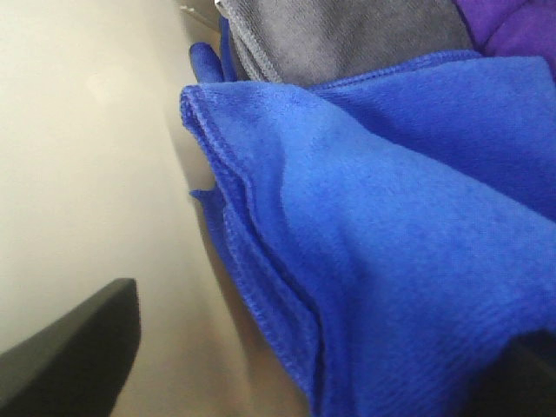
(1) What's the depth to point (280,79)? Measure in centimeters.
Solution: Around 18.4 cm.
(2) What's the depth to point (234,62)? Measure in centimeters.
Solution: Around 22.5 cm.
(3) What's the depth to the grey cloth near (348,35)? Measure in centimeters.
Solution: Around 17.8 cm.
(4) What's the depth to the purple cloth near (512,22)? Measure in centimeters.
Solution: Around 17.6 cm.
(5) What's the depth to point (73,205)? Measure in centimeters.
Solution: Around 15.1 cm.
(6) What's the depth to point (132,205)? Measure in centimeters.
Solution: Around 17.0 cm.
